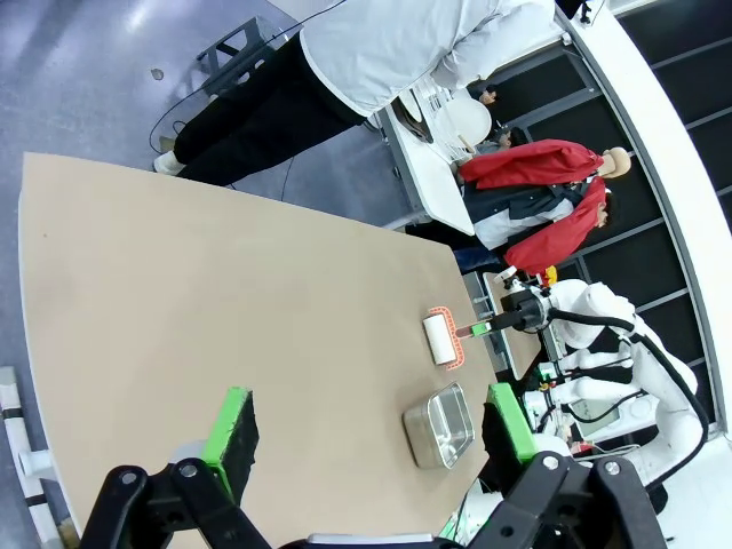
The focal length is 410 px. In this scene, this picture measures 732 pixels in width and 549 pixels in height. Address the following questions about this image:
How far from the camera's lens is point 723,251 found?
9.971ft

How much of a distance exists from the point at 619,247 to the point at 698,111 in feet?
6.167

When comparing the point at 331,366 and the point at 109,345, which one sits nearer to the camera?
the point at 109,345

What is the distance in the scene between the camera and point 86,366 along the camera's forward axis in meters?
0.279

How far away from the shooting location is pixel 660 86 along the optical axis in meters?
3.378

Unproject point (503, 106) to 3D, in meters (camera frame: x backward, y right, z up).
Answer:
(-4.359, 1.618, 2.025)

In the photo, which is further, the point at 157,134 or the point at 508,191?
the point at 508,191

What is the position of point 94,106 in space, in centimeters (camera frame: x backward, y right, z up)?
(-125.1, -103.1, 66.5)

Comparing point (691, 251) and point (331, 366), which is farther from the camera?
point (691, 251)

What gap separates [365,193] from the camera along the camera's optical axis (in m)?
2.929

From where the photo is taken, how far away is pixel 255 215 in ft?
1.762

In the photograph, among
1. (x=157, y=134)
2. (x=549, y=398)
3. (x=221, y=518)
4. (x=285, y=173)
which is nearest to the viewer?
(x=221, y=518)

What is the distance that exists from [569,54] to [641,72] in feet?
2.917

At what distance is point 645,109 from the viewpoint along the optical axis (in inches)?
135.90

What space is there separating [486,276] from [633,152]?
3056 mm

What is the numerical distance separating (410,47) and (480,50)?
16.9 cm

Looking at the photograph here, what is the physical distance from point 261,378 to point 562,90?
483.1cm

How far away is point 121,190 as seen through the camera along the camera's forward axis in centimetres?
36.5

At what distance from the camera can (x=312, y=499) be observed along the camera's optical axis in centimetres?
43.2

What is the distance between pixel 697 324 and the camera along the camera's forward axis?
331.7cm

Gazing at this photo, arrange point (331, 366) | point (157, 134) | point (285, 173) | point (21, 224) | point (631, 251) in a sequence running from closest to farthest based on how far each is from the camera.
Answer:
1. point (21, 224)
2. point (331, 366)
3. point (157, 134)
4. point (285, 173)
5. point (631, 251)

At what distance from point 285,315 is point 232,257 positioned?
100mm

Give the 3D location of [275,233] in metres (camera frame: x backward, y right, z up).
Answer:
(-0.559, -0.123, 0.065)
